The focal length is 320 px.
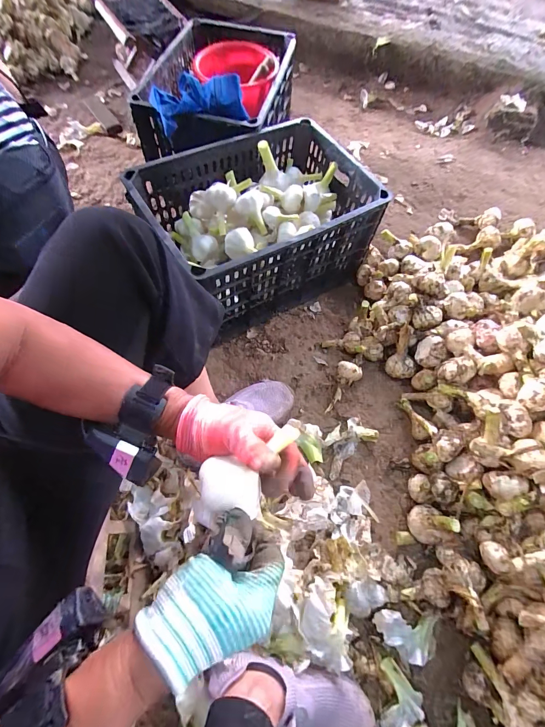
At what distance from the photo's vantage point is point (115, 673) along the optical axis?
0.616ft

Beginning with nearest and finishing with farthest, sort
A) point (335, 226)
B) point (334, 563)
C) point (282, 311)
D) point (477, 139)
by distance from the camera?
point (334, 563) < point (335, 226) < point (282, 311) < point (477, 139)

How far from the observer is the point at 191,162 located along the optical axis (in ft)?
2.115

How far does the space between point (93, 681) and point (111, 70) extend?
153.8 cm

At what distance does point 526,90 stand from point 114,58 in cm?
131.0

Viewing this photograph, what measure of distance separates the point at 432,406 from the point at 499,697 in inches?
15.80

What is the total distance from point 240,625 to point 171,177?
707 millimetres

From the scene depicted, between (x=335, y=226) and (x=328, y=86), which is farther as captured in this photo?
(x=328, y=86)

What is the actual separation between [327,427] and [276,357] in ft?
0.590

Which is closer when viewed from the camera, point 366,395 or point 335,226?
point 335,226

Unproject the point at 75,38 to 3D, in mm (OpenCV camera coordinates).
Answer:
(-710, -1170, 1160)

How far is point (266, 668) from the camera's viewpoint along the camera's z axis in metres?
0.427

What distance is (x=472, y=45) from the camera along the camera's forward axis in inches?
41.80

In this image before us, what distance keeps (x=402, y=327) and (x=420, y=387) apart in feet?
0.409

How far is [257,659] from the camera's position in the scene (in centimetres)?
43.2

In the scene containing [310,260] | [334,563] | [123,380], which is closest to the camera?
[123,380]

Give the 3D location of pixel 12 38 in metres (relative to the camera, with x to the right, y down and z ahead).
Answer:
(-0.828, -1.038, 1.028)

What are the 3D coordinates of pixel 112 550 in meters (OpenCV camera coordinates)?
(-0.263, 0.308, 0.529)

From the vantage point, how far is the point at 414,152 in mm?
964

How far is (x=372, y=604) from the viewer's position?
0.501 metres

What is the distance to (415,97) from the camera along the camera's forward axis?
1.039m

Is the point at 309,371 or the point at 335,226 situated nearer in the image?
the point at 335,226

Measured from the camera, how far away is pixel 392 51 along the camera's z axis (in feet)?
3.047
